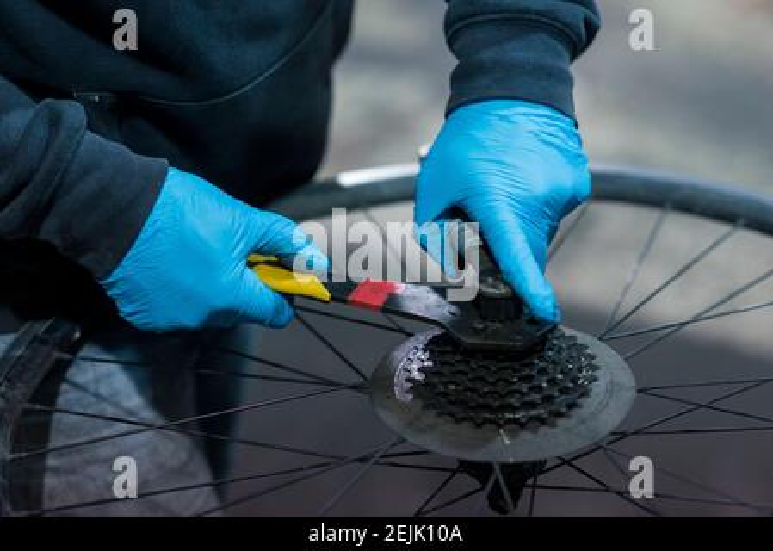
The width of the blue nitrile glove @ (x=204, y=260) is 91 millimetres.
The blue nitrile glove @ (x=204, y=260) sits 913 millimetres from the camera.
